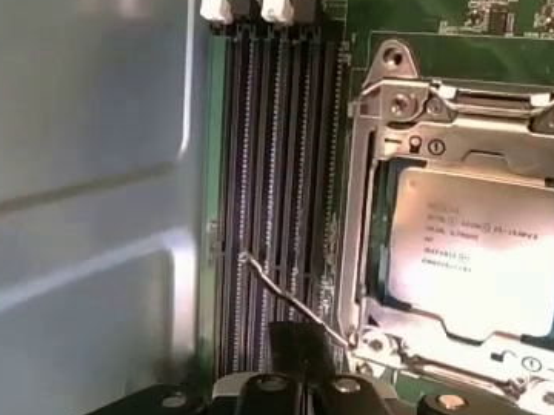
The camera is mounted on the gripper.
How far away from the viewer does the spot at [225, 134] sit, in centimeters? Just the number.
19.3

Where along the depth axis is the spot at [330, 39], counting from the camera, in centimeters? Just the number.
16.9

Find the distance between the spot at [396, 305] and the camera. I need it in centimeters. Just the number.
17.4

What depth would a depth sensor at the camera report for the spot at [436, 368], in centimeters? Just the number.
17.5

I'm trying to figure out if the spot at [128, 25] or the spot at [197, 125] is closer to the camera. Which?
spot at [128, 25]

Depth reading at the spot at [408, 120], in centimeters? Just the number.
16.3

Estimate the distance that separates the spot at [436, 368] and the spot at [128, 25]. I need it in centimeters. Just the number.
12.9

